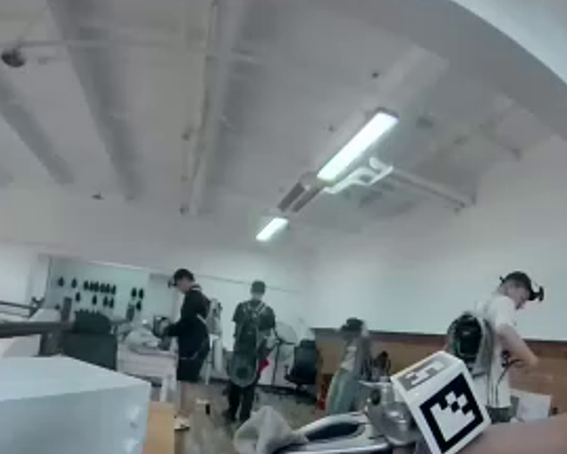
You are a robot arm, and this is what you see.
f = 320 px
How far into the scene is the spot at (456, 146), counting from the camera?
Estimated at 145.8 inches.
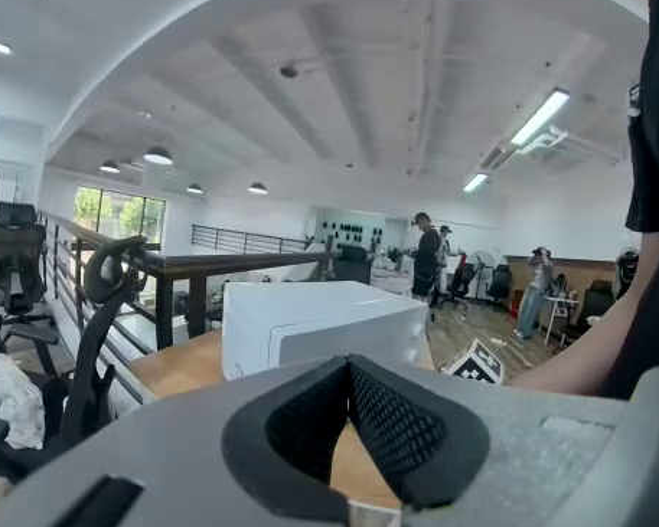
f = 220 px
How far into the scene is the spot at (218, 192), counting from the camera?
Estimated at 236.1 inches.
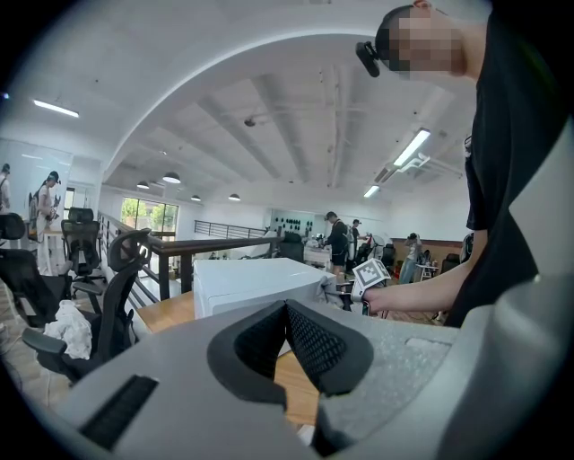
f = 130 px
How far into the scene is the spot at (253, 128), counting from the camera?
Estimated at 119.7 inches.
